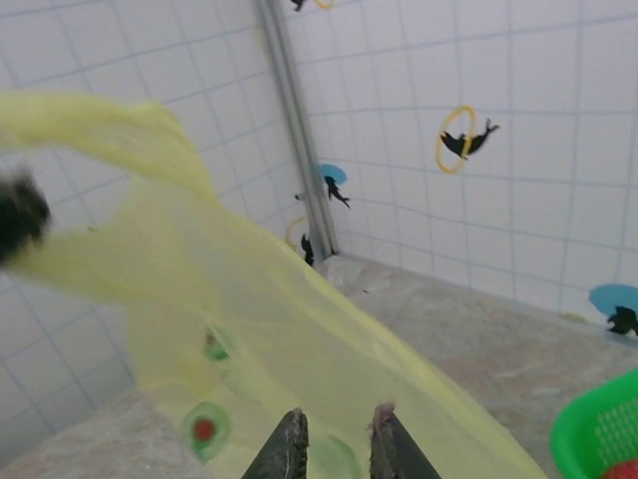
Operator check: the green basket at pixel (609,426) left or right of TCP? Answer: right
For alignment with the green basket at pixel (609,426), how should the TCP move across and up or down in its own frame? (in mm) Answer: right: 241, down: 227
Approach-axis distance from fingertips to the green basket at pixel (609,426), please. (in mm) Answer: 228
